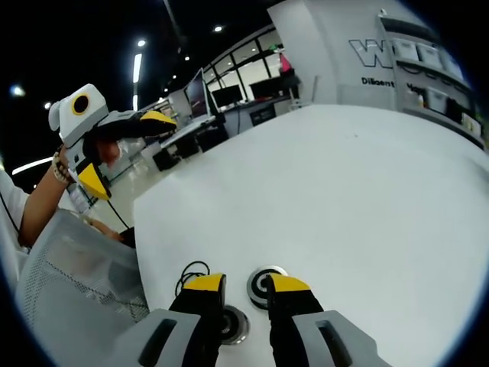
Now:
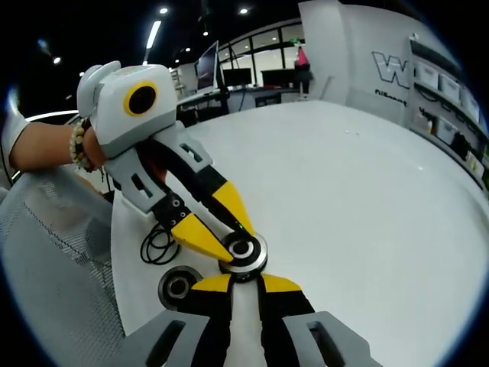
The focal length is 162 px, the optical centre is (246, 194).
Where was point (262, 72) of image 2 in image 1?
[250, 85]
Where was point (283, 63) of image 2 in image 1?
[268, 72]
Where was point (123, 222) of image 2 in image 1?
[151, 266]
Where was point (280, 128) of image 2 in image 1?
[280, 145]
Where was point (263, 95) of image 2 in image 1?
[257, 109]
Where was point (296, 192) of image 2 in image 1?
[308, 212]
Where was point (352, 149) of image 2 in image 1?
[353, 152]
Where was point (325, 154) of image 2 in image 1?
[328, 165]
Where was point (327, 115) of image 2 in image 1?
[322, 119]
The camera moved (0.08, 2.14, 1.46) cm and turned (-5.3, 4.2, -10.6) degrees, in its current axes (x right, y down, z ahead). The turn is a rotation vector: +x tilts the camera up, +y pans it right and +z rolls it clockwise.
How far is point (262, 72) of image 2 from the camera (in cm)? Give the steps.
Match in image 1: (250, 85)
Lens distortion: too large to triangulate
Depth by eye ≈ 267.2 cm
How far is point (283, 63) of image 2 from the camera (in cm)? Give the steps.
Match in image 1: (268, 72)
Lens distortion: too large to triangulate
Depth by eye ≈ 241.9 cm
